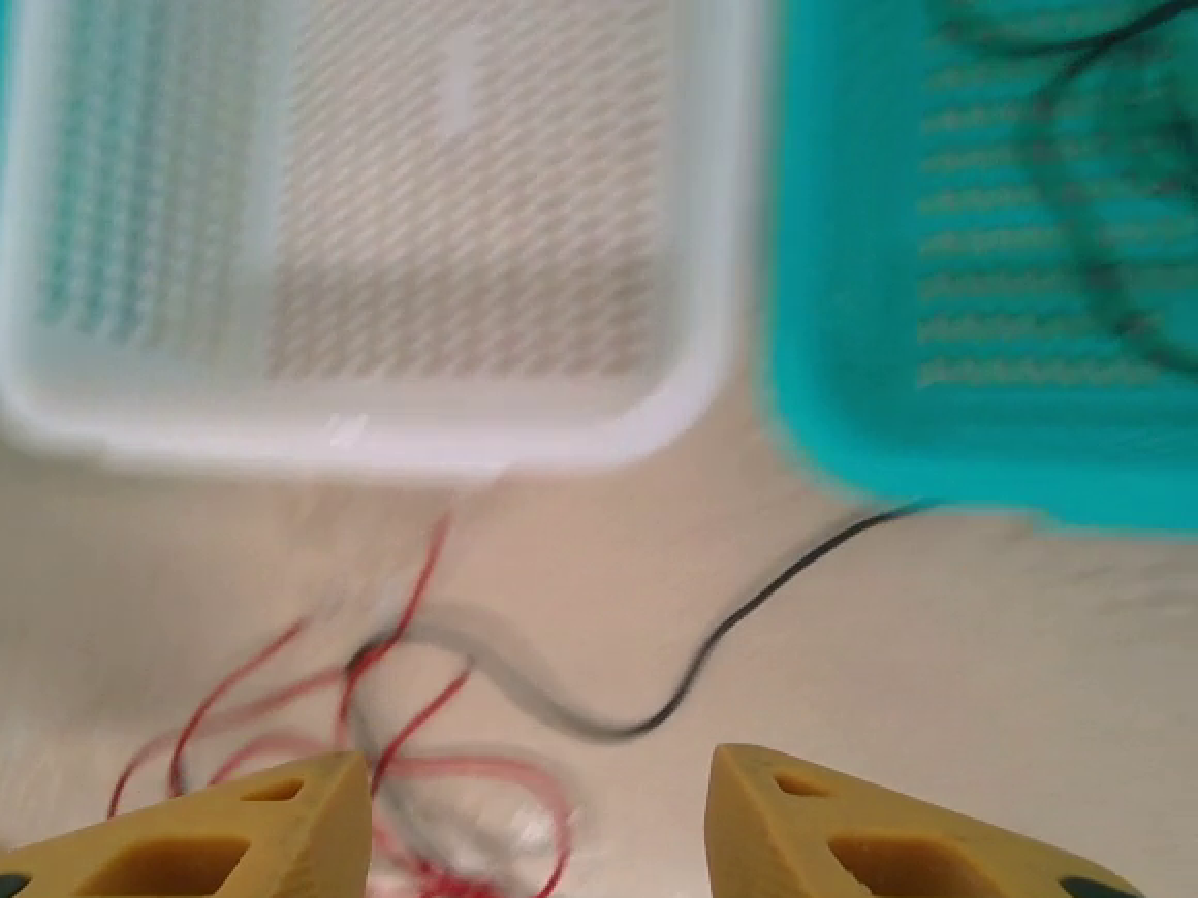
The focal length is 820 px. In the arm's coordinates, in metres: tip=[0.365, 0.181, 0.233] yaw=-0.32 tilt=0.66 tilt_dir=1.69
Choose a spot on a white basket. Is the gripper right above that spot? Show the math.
White basket: at (352, 434)
Where the gripper would land: (726, 648)
Error right in the picture ~ -0.095 m
Error up in the picture ~ 0.068 m
Picture right, in the arm's axes = (cos(yaw), sin(yaw)) = (cos(-0.32), sin(-0.32)) = (0.949, -0.315)
Picture up, in the arm's axes = (-sin(yaw), cos(yaw)) = (0.315, 0.949)
Move = error right * picture right + error up * picture up = -0.095 * (0.949, -0.315) + 0.068 * (0.315, 0.949) = (-0.069, 0.094) m
Target = tip + move = (0.365, 0.181) + (-0.069, 0.094) = (0.296, 0.275) m
Length of the move = sqrt((-0.069)**2 + 0.094**2) = 0.117 m
Lined up (within 0.02 m)? 0.117 >= 0.02, so no
